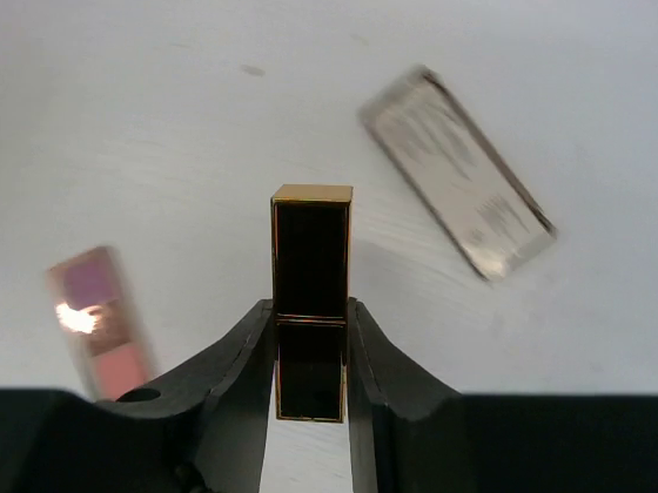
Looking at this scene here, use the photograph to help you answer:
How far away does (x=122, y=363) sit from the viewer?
31.2 cm

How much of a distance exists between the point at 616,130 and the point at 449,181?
0.108m

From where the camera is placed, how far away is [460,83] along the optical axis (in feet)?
0.970

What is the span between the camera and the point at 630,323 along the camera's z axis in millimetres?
275

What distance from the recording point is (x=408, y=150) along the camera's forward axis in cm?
28.7

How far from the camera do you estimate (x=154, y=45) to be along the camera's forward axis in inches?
12.80

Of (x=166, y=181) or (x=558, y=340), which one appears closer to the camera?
(x=558, y=340)

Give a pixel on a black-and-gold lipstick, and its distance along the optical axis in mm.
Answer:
[310, 247], 133 mm

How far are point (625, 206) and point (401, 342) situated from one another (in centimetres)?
16.1

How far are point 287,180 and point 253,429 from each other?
226 millimetres

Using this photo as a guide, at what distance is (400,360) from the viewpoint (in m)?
0.093

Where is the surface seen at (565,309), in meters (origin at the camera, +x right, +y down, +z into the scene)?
(0.146, 0.039, 0.280)

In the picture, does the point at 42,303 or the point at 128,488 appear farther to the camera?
the point at 42,303

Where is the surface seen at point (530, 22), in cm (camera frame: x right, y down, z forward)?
(12.8, -14.2, 29.2)

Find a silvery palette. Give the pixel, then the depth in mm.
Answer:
(457, 173), 282 mm

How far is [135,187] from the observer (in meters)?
0.322

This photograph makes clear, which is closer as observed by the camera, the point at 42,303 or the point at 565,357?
the point at 565,357

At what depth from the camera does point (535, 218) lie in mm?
275

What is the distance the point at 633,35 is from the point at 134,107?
1.080 feet
